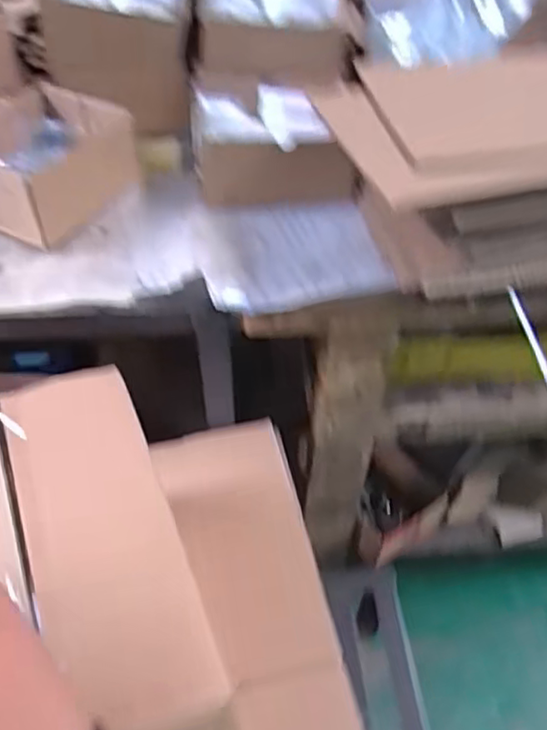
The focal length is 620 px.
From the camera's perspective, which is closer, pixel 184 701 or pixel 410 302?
pixel 184 701

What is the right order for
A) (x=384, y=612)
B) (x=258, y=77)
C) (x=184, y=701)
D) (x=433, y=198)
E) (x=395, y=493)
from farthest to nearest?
(x=395, y=493) → (x=384, y=612) → (x=258, y=77) → (x=433, y=198) → (x=184, y=701)

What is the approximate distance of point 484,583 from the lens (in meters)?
1.200

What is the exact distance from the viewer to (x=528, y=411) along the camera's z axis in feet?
2.843

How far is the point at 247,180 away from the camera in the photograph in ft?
2.659

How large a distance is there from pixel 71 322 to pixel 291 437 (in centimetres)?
58.2

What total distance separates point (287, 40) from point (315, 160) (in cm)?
17.2

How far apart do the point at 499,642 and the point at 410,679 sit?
29.3cm

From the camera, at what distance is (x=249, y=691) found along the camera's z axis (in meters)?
0.591

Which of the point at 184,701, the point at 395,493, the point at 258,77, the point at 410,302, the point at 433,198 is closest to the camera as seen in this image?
the point at 184,701

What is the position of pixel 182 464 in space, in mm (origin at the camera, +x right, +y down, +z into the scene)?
(-118, 134, 793)

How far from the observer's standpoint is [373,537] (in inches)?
39.68

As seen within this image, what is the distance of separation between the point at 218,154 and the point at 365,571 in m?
0.682

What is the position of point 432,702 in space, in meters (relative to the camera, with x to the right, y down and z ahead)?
(0.296, 0.627, 1.074)

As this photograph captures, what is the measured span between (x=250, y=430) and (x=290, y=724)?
14.51 inches

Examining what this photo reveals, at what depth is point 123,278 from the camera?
730 millimetres

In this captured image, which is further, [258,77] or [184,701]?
[258,77]

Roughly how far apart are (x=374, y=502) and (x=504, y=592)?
1.102 feet

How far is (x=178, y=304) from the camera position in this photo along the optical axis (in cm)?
70.0

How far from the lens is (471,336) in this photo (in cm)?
81.9

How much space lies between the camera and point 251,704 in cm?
58.6

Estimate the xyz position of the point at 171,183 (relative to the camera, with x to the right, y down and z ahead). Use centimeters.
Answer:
(-13.4, -22.7, 84.7)

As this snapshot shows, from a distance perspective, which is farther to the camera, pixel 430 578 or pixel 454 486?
pixel 430 578
